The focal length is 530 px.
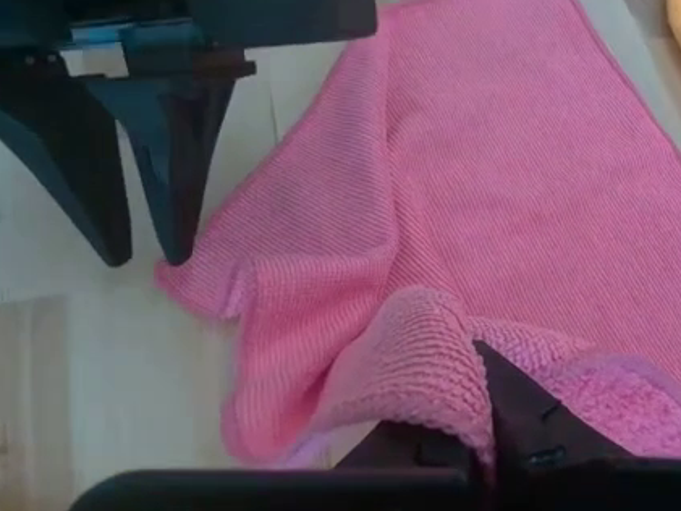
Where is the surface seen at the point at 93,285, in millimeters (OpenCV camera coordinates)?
(-103, 13, 234)

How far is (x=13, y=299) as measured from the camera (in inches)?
9.11

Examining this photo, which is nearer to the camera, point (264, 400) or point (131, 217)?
point (264, 400)

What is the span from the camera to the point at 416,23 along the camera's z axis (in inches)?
11.46

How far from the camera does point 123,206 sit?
22.1 cm

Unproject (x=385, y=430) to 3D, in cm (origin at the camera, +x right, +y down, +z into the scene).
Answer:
(0.6, 2.3, 6.7)

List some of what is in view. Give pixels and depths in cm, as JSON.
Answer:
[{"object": "pink towel", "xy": [432, 353], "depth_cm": 8.9}]

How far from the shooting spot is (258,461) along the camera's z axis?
19.8 centimetres

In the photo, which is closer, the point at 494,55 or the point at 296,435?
the point at 296,435

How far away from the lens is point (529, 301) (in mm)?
230

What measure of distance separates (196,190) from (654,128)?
23.7 centimetres

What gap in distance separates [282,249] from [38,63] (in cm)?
10.7

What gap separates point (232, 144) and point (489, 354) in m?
0.198

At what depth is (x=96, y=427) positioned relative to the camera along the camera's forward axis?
0.692 feet

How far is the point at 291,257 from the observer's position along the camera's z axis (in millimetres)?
211

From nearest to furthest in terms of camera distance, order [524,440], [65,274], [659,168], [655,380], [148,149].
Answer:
[524,440] → [148,149] → [655,380] → [65,274] → [659,168]

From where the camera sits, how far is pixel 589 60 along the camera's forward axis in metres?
0.287

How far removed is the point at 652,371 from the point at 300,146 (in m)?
0.187
